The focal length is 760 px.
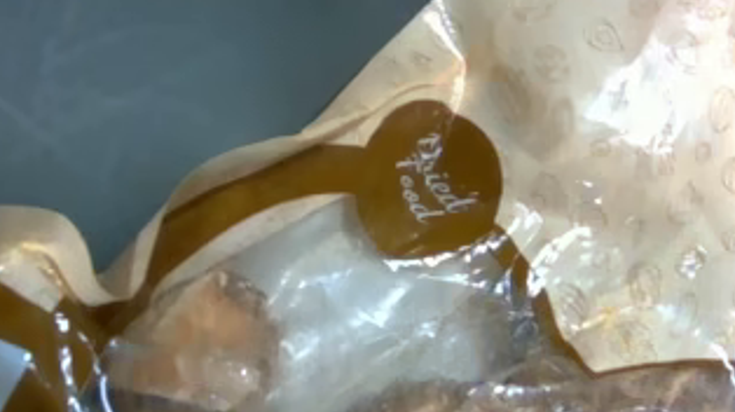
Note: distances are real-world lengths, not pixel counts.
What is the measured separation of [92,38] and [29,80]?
0.012 m

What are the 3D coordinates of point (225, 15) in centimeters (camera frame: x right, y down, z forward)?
(-2.4, -3.2, 13.4)

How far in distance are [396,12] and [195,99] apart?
1.68 inches

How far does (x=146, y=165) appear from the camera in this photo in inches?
5.07

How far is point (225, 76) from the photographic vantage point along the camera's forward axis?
0.442 feet

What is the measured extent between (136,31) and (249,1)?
0.80 inches

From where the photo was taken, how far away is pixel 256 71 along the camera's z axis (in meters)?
0.137

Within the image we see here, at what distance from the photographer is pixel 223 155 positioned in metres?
0.134

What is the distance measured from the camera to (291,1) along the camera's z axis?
14.0 centimetres

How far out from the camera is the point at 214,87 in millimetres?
134

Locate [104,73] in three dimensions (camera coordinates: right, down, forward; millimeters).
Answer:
(-42, -21, 126)

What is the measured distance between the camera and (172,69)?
13.0 centimetres

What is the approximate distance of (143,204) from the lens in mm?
128

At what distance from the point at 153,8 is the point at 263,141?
2.8 centimetres

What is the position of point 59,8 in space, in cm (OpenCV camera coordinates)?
(-4.8, -3.0, 12.3)

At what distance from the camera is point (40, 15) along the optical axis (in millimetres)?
121
